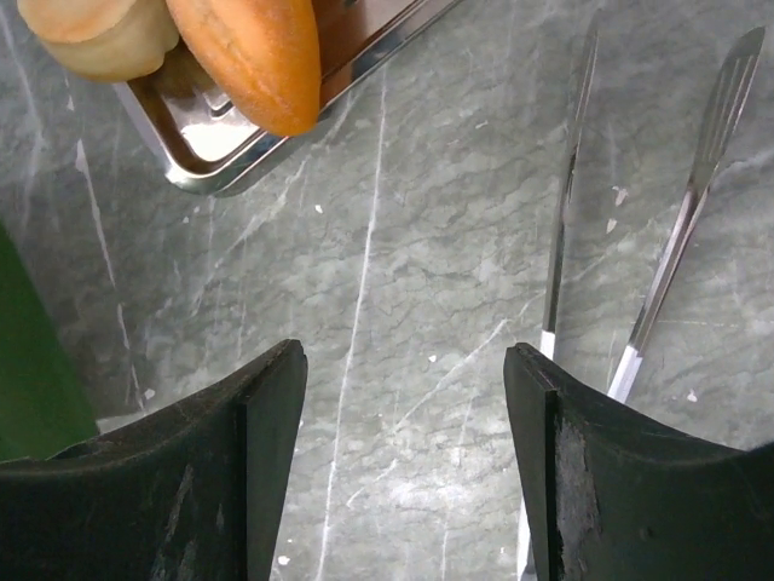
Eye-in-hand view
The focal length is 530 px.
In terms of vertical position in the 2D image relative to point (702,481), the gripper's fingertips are further up.
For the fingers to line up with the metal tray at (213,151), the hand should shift 12.3 centimetres to the left.
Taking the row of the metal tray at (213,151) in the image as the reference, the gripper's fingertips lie below it.
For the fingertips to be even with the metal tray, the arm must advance 18.6 centimetres.
